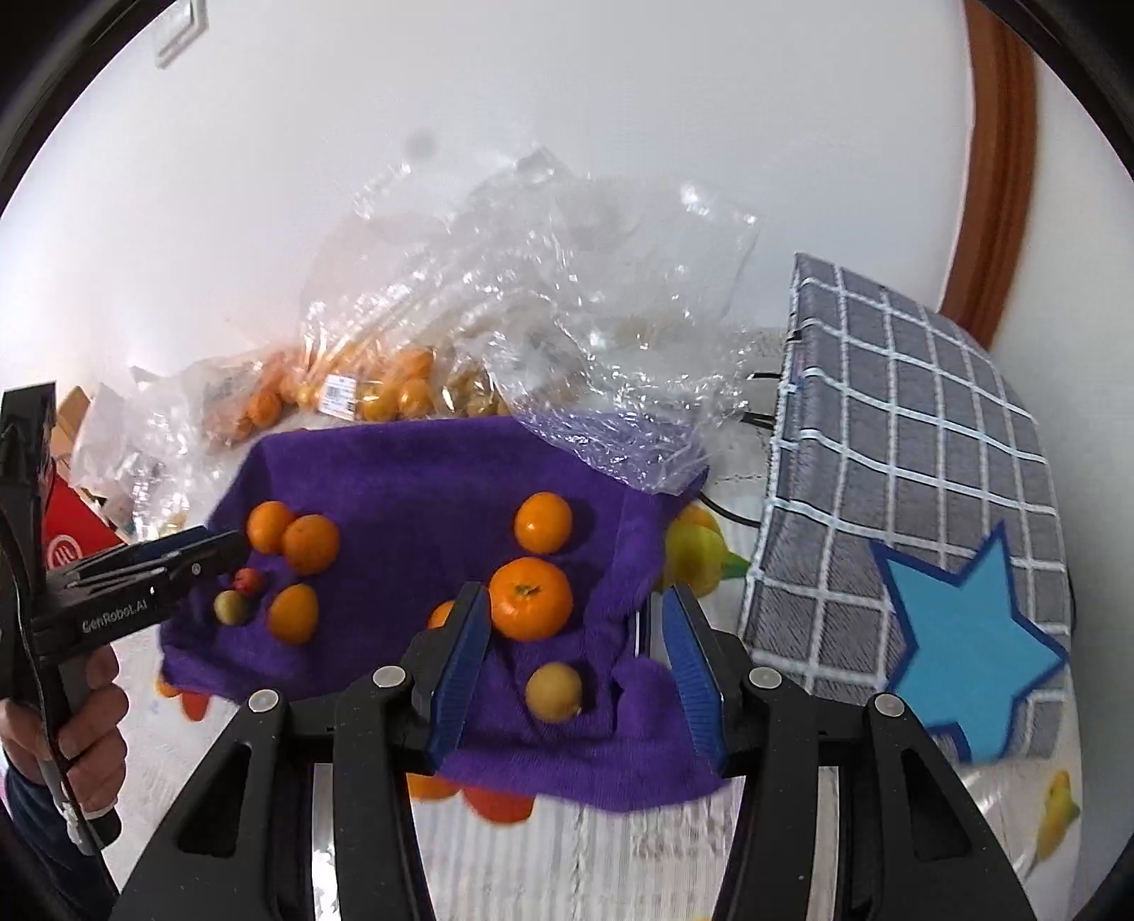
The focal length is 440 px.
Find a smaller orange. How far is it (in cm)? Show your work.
Position in the image: (541, 526)
Opposite edges: (514, 523), (572, 523)
Size in the image = 572 - 514 = 58 px
Actual size ≈ 3.3 cm
Distance from the camera = focal length × actual size / size in the image = 440 × 3.3 / 58 = 25.0 cm
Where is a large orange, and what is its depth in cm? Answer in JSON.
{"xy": [529, 593], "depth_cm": 20.0}
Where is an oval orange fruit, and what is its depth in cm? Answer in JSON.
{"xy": [269, 519], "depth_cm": 26.0}
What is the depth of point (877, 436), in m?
0.22
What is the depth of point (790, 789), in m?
0.05
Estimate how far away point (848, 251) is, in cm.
32.7
